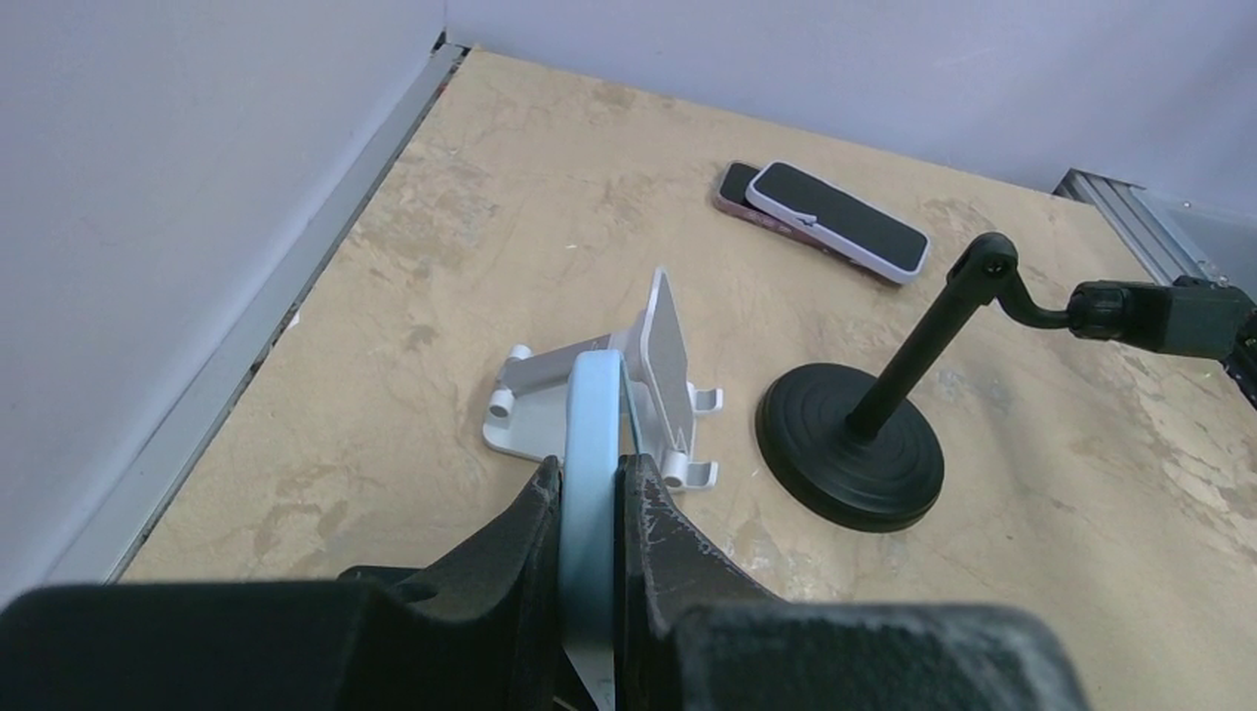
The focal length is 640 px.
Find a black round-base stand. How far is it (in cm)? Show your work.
Location: (866, 480)
Edge pixels: (768, 390), (931, 506)
Apparent size = √((931 - 768)² + (506 - 390)²) = 200 px
True size ≈ 10.9 cm
Distance from the camera = focal length × true size / apparent size = 640 × 10.9 / 200 = 34.9 cm
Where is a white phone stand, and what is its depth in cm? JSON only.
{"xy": [525, 415], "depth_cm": 33.4}
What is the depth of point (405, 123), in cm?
52.5
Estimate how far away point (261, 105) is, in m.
0.34
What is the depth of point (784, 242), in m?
0.52
